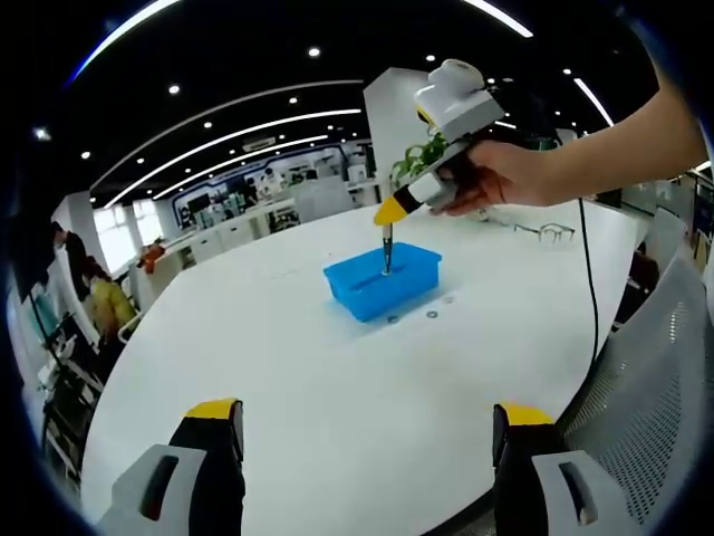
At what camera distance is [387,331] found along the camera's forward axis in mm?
313

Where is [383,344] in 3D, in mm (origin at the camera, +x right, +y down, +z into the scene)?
(17, 70, 292)

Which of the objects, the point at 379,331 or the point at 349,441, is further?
the point at 379,331

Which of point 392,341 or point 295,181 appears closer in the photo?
point 392,341

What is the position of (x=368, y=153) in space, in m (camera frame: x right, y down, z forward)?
(-0.029, -3.221, 4.918)

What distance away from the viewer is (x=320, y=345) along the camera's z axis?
0.309 metres

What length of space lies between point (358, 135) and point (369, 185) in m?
2.653

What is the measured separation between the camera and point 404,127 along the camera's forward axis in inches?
102.12

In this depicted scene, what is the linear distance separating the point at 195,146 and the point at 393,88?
385.5 centimetres

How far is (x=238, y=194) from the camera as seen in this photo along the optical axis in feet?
14.122

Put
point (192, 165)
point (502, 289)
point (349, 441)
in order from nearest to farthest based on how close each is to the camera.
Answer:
point (349, 441)
point (502, 289)
point (192, 165)

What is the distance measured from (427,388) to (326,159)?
18.141 ft

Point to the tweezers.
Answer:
[387, 252]

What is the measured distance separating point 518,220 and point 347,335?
0.706 metres

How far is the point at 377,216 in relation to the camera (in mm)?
246

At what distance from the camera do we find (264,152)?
4.171 meters

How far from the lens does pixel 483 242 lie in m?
0.529

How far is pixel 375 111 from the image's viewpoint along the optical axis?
283.2 cm
